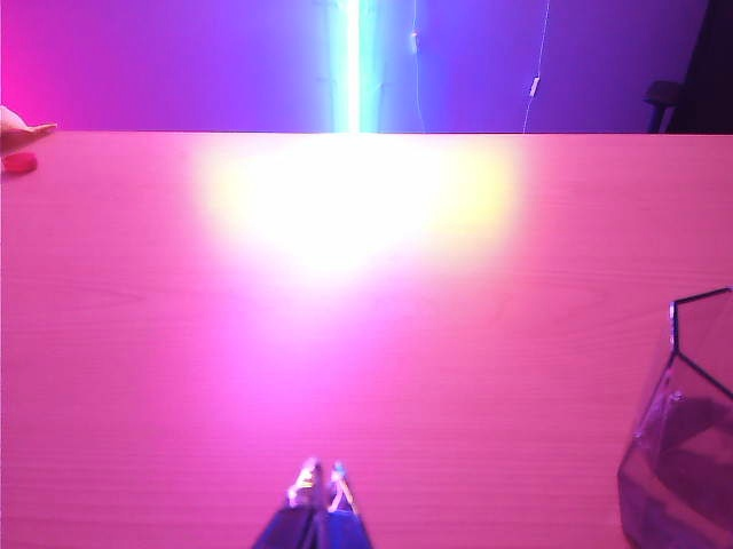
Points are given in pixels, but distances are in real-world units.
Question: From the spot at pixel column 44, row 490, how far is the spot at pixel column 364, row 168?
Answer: About 17.2 inches.

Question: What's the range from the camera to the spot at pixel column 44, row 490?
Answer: About 9.7 inches.

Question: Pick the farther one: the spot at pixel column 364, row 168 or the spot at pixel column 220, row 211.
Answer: The spot at pixel column 364, row 168.

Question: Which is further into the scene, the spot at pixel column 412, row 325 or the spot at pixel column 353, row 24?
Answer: The spot at pixel column 353, row 24.

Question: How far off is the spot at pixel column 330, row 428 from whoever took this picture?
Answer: About 10.9 inches.

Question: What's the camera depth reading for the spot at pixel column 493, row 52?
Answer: About 66.6 inches.

